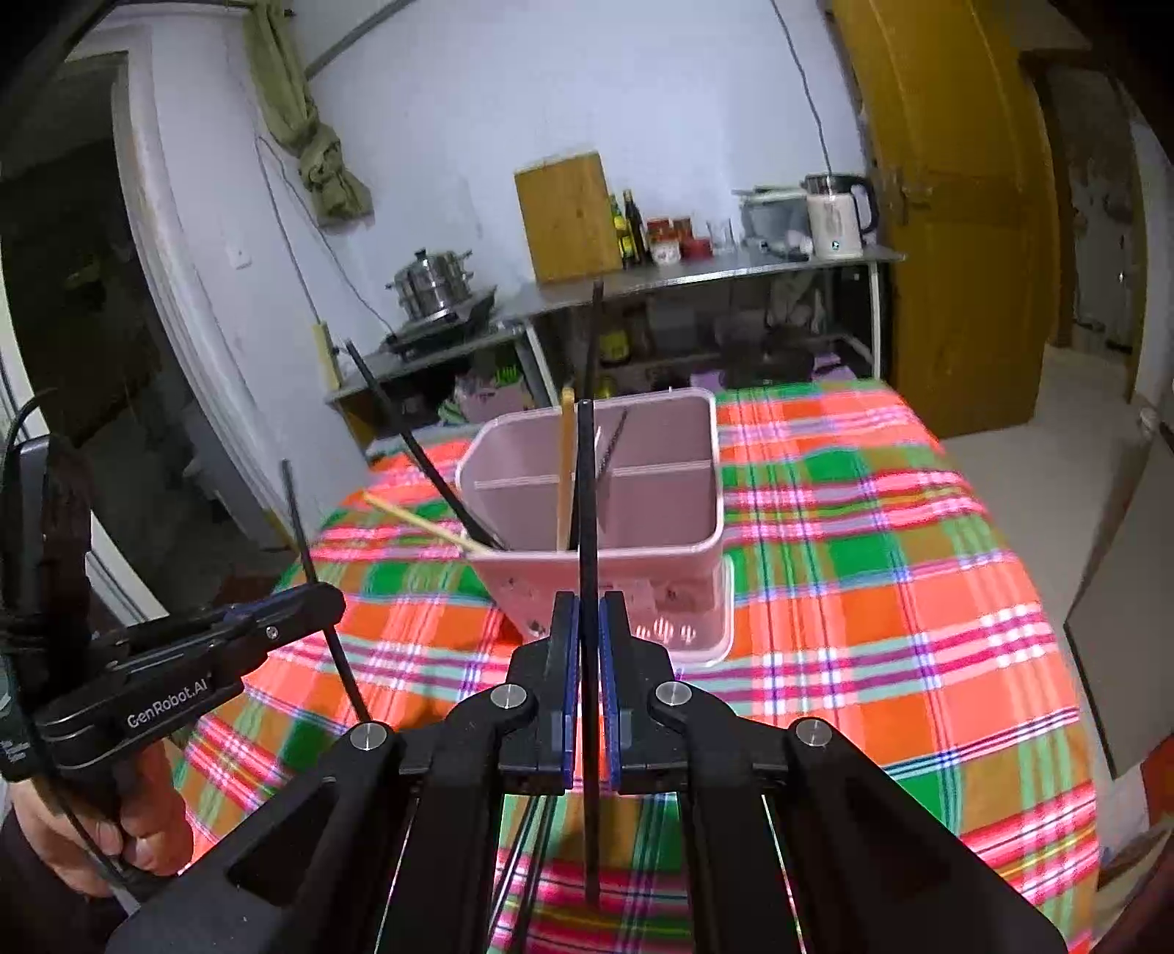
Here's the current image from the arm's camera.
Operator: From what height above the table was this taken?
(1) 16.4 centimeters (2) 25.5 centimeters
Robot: (2)
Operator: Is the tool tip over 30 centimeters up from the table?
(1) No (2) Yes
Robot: (1)
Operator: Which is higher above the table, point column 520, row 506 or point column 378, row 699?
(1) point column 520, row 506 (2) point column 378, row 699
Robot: (1)
